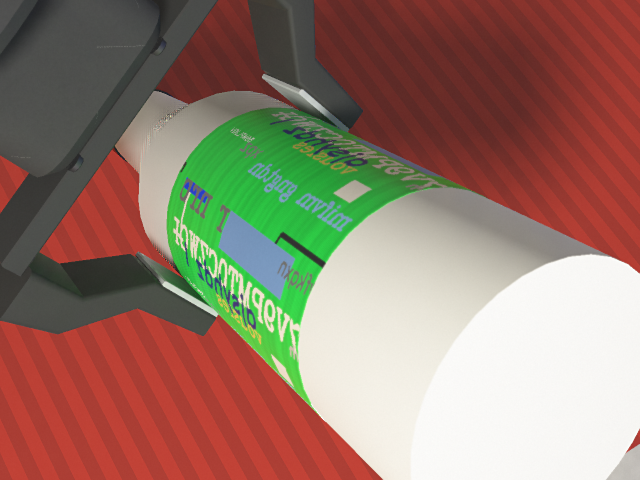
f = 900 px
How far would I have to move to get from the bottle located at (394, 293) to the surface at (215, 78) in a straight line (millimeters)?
296 mm or so.
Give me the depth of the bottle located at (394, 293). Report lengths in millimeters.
Maybe 161 mm.
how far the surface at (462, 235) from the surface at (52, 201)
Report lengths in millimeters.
The distance is about 103 mm.
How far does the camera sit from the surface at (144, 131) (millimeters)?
Close to 299 mm.
